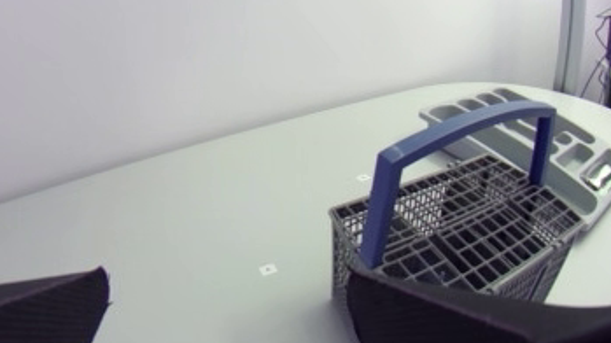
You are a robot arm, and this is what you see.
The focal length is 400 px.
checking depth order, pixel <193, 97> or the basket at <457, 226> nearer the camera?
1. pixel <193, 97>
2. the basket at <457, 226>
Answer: 2. the basket at <457, 226>
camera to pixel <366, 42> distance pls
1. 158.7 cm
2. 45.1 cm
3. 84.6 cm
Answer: 3. 84.6 cm
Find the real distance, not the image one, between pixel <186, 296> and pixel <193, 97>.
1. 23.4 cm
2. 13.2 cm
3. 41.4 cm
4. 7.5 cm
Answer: 3. 41.4 cm
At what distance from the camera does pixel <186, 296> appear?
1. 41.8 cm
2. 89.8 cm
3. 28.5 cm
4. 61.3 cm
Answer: 1. 41.8 cm
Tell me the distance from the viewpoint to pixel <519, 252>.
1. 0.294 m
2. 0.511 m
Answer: 1. 0.294 m
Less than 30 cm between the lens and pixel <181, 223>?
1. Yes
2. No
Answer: 2. No
